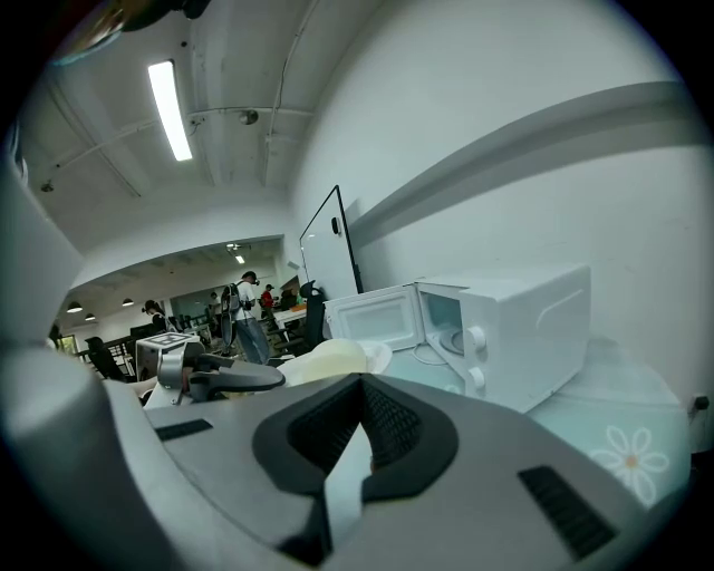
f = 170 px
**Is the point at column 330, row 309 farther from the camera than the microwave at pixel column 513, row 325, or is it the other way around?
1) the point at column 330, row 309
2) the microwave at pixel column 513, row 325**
1)

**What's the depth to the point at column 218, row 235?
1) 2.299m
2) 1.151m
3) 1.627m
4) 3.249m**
1)

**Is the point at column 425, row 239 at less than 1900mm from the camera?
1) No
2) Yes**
2)

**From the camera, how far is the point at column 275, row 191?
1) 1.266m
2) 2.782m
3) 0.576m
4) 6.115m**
2)

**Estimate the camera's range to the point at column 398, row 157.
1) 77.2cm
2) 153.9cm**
1)

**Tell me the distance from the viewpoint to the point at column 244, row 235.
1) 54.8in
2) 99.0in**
2)

